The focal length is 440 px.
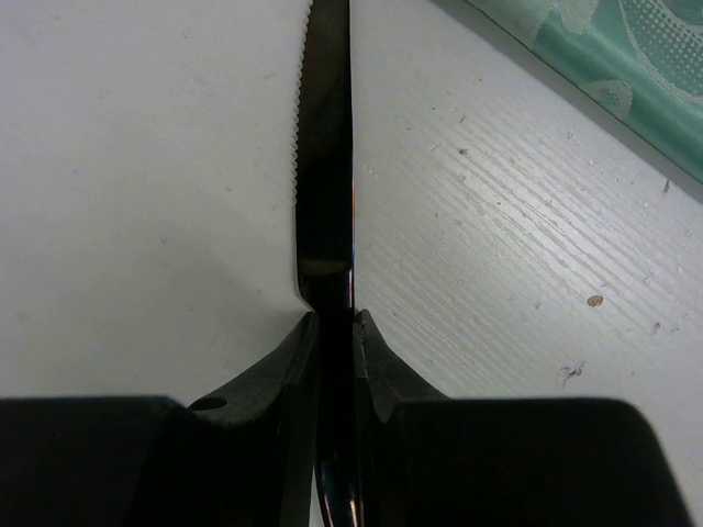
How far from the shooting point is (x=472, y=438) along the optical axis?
0.03 m

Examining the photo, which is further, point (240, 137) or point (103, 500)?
point (240, 137)

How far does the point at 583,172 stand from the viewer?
0.15 meters

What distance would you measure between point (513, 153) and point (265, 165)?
0.280 feet

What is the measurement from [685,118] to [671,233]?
0.04 meters

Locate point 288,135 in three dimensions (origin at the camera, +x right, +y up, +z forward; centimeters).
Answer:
(-2.2, 4.5, 14.8)

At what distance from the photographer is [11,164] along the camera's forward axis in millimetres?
148

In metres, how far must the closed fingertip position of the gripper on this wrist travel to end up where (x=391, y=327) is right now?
0.02

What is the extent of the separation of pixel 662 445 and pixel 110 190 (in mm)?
217

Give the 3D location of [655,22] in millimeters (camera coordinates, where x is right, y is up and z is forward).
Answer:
(97, 78, 138)

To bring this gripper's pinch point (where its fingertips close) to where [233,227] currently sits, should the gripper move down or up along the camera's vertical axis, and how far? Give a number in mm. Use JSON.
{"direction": "up", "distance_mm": 33}

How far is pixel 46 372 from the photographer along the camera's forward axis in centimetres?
15.3

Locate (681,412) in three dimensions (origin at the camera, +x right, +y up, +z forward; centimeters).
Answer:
(11.9, -5.3, 15.5)

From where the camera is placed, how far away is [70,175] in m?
0.15

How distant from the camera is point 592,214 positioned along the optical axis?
15.0 cm

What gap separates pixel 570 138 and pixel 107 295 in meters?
0.17

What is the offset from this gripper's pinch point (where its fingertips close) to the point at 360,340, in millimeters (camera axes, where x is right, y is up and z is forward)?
(7, 0, -36)

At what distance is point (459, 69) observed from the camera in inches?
5.77

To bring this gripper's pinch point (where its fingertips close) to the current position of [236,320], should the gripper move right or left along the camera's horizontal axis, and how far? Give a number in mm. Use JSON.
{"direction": "left", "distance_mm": 36}

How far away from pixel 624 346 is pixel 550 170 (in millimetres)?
68

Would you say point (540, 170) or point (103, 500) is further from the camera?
point (540, 170)

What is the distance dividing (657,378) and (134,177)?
19.8 centimetres

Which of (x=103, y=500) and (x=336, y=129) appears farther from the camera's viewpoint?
(x=336, y=129)

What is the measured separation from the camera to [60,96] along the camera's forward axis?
14.6cm

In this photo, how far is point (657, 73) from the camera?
0.448ft
